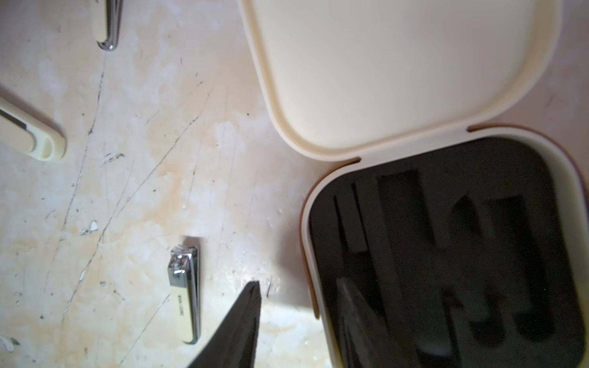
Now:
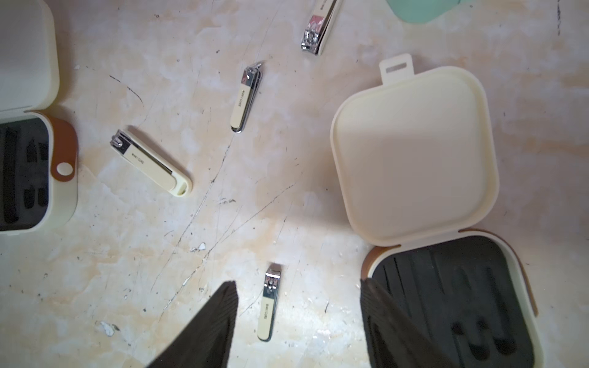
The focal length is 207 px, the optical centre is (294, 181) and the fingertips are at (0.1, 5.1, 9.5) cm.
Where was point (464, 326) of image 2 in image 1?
[463, 294]
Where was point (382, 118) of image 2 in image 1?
out of view
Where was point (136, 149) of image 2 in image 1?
out of view
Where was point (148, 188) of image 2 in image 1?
[13, 157]
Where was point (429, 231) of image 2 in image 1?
[413, 134]
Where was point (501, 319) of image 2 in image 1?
[530, 283]
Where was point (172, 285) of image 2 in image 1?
[67, 281]
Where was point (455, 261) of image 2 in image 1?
[457, 187]
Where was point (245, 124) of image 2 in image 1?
[118, 34]
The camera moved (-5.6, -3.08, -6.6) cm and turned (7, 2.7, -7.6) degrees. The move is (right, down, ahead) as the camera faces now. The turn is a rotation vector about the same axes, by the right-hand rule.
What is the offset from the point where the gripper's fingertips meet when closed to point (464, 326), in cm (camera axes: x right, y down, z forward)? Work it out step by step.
Same point in image 1: (463, 294)
Lens distortion: small, but non-square pixels can throw off triangulation
Depth ≈ 15.6 cm
Right of the camera ≈ 12.8 cm
Down from the camera ≈ 10.2 cm
From the fingertips = (right, down, depth) - fingertips = (12.8, 10.2, 15.6) - (0.1, 5.1, 9.5) = (12.7, 5.1, 6.1) cm
Between the fingers? no
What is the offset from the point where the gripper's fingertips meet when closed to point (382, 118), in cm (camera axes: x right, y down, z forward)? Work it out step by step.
Same point in image 1: out of view, so can't triangulate
Depth ≈ 17.7 cm
Right of the camera ≈ 7.5 cm
Down from the camera ≈ -5.1 cm
From the fingertips = (right, down, depth) - fingertips = (7.5, -5.1, 17.7) - (0.1, 5.1, 9.5) = (7.4, -10.2, 8.2) cm
Between the fingers? no
